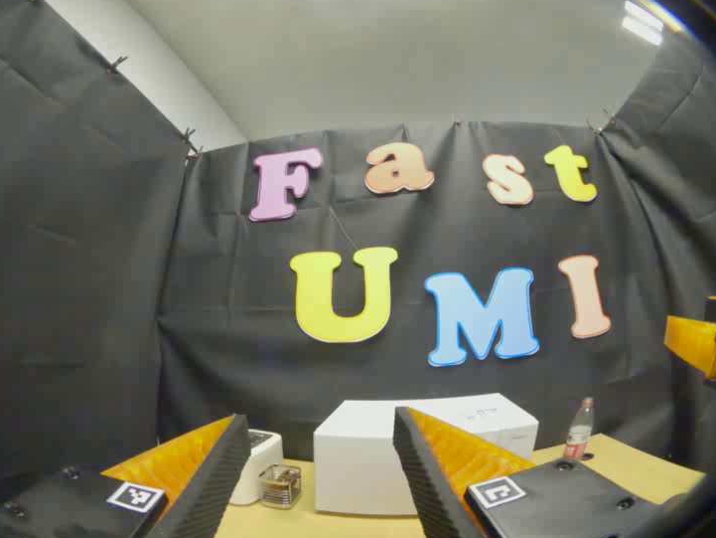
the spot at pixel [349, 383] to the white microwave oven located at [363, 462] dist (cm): 39.9
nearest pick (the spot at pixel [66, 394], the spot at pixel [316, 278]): spot at pixel [66, 394]
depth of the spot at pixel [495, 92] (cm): 203.4
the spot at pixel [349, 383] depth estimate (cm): 89.9
